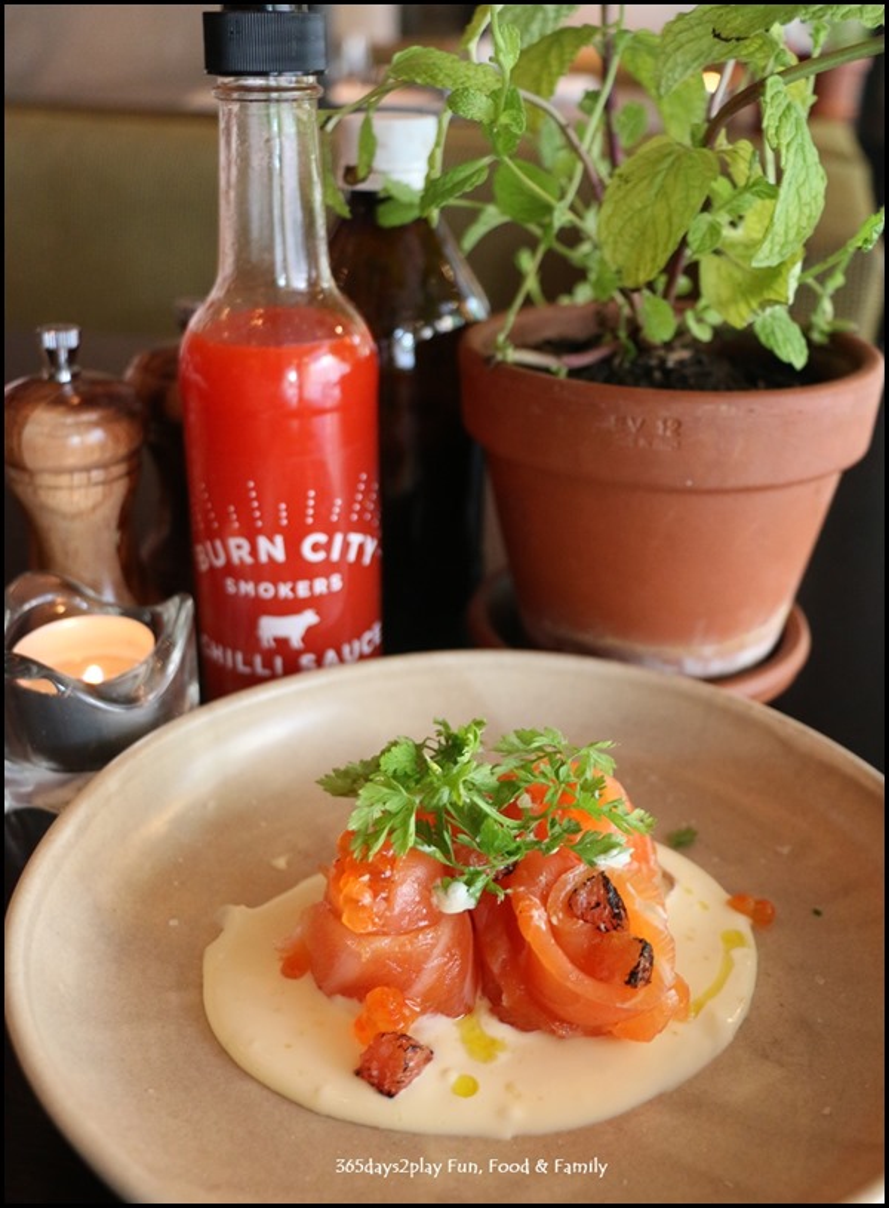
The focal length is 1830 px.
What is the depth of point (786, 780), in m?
0.504
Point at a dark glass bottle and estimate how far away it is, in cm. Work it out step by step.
Location: (415, 390)
Endpoints: (393, 110), (442, 648)
Apparent size = √((442 - 393)² + (648 - 110)²) = 540 px
Real size ≈ 17.7 cm
Depth = focal length · real size / apparent size = 1830 · 17.7 / 540 = 60.0 cm
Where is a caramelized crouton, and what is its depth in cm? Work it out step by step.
Location: (393, 1062)
Endpoints: (359, 1076), (425, 1045)
Apparent size = √((425 - 359)² + (1076 - 1045)²) = 73 px
Real size ≈ 1.7 cm
Depth = focal length · real size / apparent size = 1830 · 1.7 / 73 = 42.6 cm
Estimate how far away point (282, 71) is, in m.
0.471
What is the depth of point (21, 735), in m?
0.493
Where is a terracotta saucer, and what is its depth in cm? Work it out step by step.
Location: (746, 684)
Endpoints: (467, 612), (802, 666)
Apparent size = √((802 - 467)² + (666 - 612)²) = 339 px
Real size ≈ 11.0 cm
Depth = focal length · real size / apparent size = 1830 · 11.0 / 339 = 59.4 cm
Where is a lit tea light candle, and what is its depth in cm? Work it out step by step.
Location: (86, 648)
Endpoints: (15, 652), (153, 639)
Apparent size = √((153 - 15)² + (652 - 639)²) = 139 px
Real size ≈ 4.0 cm
Depth = focal length · real size / apparent size = 1830 · 4.0 / 139 = 52.7 cm
